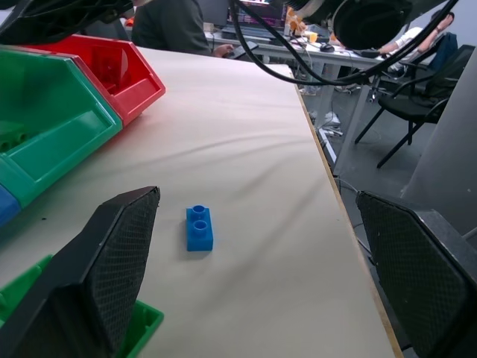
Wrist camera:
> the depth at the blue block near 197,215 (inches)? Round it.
8 inches.
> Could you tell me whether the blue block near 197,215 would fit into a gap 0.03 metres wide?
Yes.
